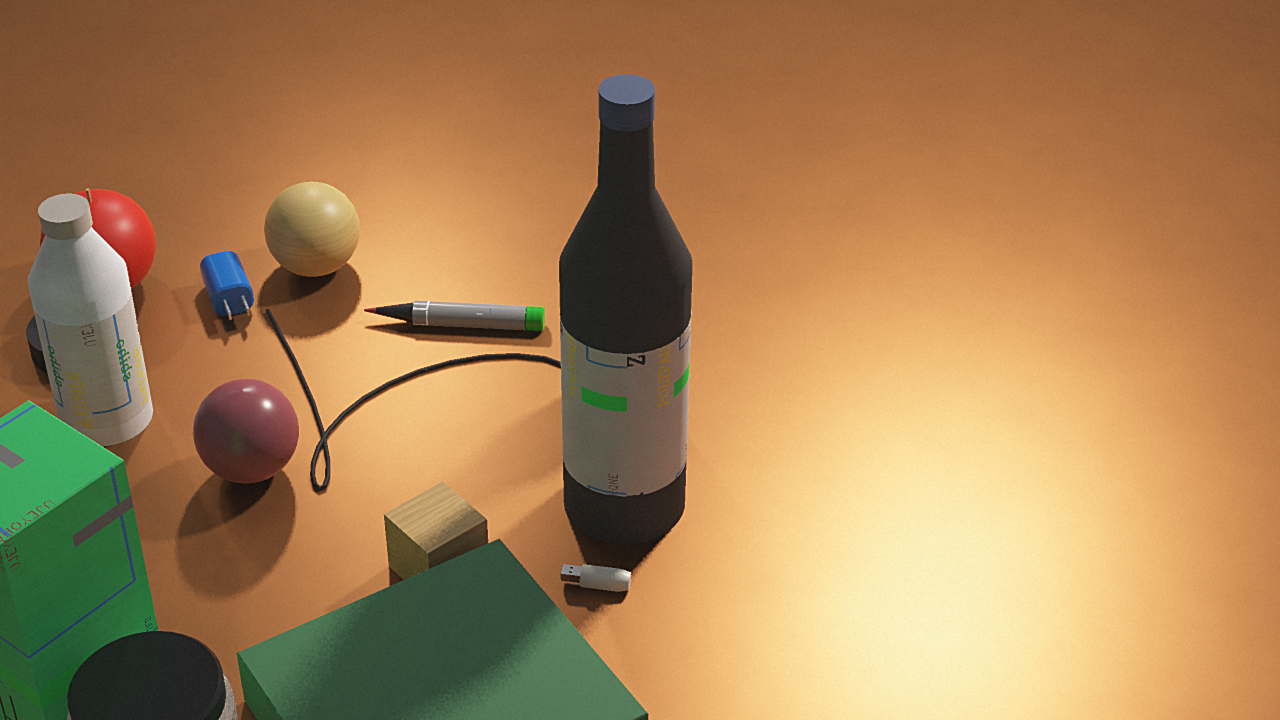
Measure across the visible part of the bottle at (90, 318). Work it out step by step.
True size ~ 5.9 cm
Endpoints: (38, 329), (134, 310)
Size in the image = sqrt((134 - 38)**2 + (329 - 310)**2) = 98 px
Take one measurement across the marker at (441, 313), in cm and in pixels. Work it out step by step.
True size ~ 12.5 cm
Endpoints: (364, 310), (544, 318)
Size in the image = sqrt((544 - 364)**2 + (318 - 310)**2) = 180 px
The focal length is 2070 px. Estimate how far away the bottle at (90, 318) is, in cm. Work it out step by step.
Distance = focal length * true size / size in the image = 2070 * 5.9 / 98 = 124.6 cm
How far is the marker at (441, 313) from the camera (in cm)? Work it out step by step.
Distance = focal length * true size / size in the image = 2070 * 12.5 / 180 = 143.8 cm
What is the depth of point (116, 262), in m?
1.273
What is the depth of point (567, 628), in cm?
115.4
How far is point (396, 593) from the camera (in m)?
1.174
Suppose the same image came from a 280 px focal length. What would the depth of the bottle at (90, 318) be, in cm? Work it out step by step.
Distance = focal length * true size / size in the image = 280 * 5.9 / 98 = 16.9 cm
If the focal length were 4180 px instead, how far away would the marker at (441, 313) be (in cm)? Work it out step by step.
Distance = focal length * true size / size in the image = 4180 * 12.5 / 180 = 290.3 cm
